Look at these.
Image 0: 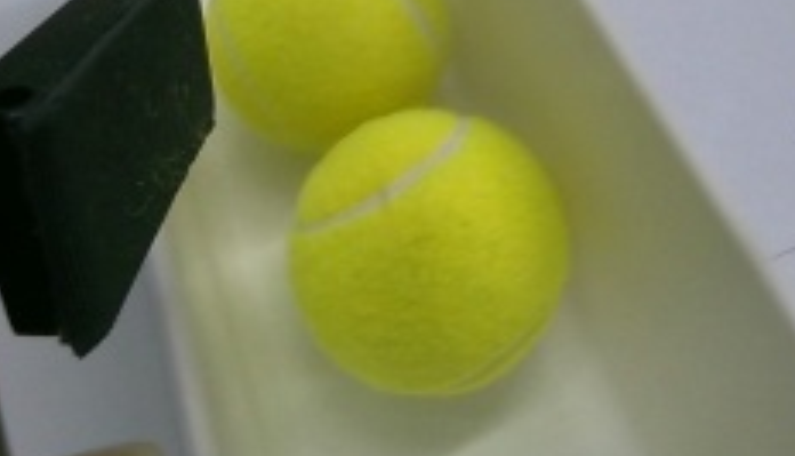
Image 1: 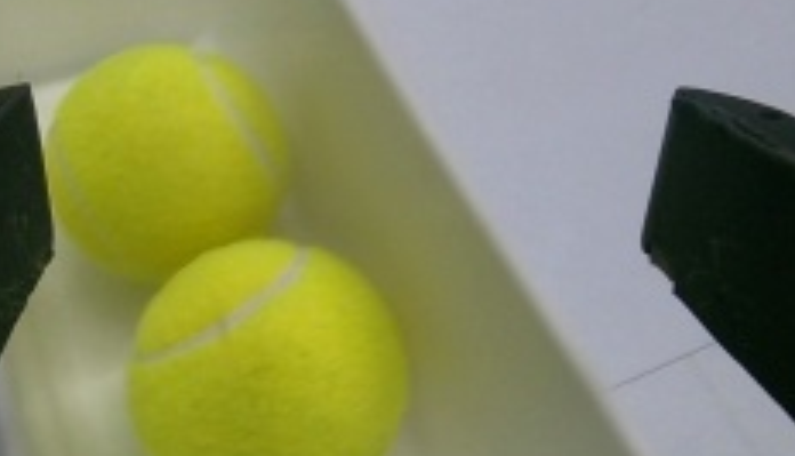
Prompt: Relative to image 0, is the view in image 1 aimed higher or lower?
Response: higher

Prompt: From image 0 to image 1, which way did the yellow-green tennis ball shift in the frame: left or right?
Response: left

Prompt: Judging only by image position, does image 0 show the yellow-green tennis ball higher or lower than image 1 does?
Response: higher

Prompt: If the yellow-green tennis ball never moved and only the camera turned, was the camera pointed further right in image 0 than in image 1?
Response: no

